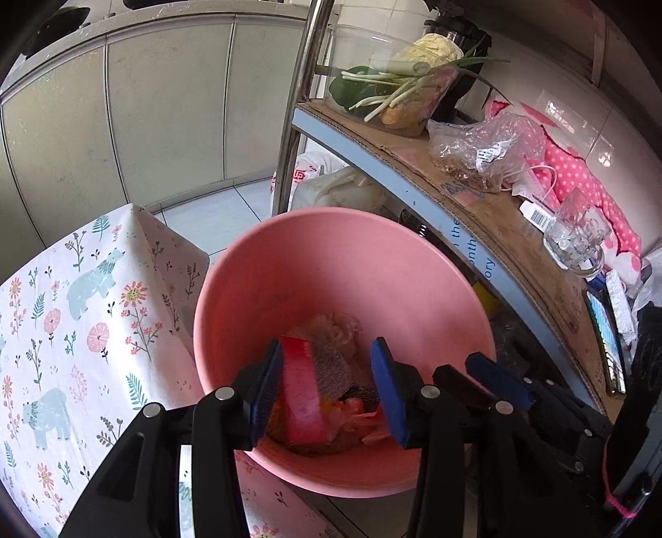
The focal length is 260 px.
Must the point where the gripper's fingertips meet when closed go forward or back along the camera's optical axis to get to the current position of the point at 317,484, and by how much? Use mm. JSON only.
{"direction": "back", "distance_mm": 34}

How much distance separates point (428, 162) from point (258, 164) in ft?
2.82

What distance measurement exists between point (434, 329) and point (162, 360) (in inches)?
9.49

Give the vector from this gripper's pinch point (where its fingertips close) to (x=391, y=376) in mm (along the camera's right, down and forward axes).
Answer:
(23, 1, -41)

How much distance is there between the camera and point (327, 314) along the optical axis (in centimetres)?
33.2

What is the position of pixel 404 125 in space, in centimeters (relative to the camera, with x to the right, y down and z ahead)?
(11.5, -24.2, 33.1)

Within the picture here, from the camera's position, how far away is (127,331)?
0.398 feet

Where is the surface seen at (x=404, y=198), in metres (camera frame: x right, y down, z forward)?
(0.096, -0.107, 0.308)

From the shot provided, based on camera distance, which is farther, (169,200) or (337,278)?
(169,200)

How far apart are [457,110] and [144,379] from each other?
0.73 metres

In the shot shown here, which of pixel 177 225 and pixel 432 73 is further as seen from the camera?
pixel 177 225

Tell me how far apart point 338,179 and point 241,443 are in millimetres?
481

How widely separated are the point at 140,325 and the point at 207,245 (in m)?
0.75

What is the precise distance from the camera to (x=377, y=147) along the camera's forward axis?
30.5 centimetres

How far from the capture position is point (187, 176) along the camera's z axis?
2.575 feet

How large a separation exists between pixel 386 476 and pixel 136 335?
0.574 ft

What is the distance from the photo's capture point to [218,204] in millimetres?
920

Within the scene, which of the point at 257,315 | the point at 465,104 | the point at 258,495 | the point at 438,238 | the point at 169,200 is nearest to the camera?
the point at 258,495

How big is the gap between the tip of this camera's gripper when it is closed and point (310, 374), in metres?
0.14

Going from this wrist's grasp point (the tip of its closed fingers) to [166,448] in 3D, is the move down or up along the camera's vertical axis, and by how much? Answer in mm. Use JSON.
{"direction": "down", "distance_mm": 17}

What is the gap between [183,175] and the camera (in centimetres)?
77.0

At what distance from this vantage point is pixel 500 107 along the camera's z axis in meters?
0.36

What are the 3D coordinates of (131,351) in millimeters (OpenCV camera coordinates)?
(-120, 43, 116)

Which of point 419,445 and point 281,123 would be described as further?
point 281,123

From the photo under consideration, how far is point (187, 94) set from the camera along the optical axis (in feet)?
1.78

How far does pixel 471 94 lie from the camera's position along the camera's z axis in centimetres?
41.2

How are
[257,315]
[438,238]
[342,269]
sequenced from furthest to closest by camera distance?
1. [438,238]
2. [342,269]
3. [257,315]
